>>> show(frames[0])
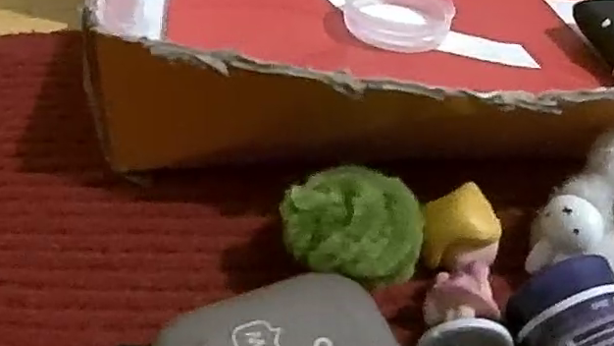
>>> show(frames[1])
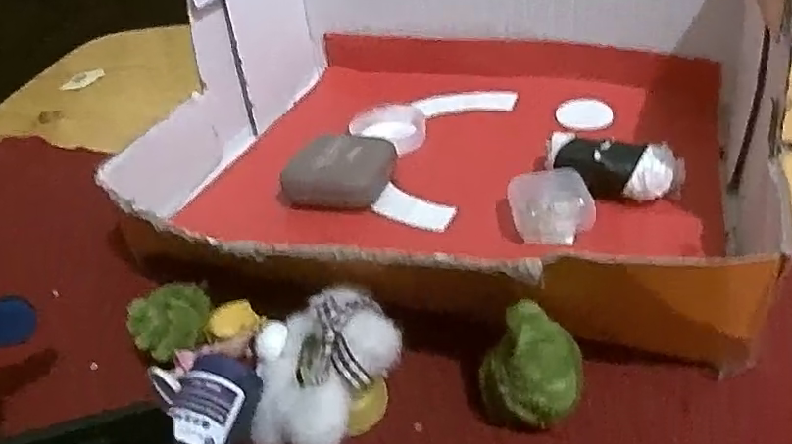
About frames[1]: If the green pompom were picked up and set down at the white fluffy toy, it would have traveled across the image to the right.
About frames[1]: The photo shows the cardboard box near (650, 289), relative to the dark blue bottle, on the right.
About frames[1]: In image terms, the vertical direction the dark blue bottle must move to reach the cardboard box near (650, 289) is up.
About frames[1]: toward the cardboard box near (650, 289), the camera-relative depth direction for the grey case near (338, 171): closer
